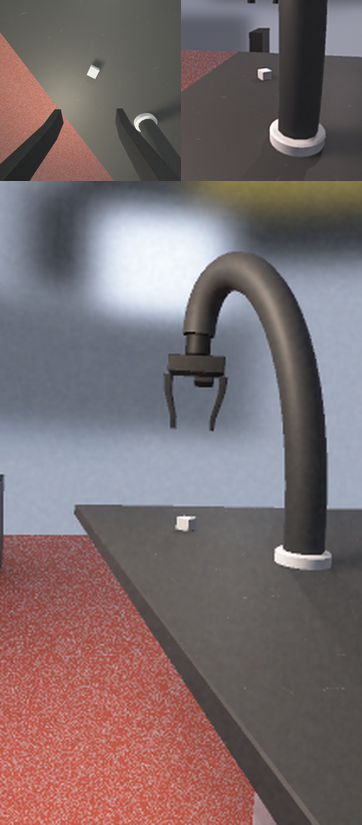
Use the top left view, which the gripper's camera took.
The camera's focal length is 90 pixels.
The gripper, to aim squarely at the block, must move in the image up.
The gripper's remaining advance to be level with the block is 18.4 centimetres.
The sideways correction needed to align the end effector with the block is 0.2 centimetres to the right.
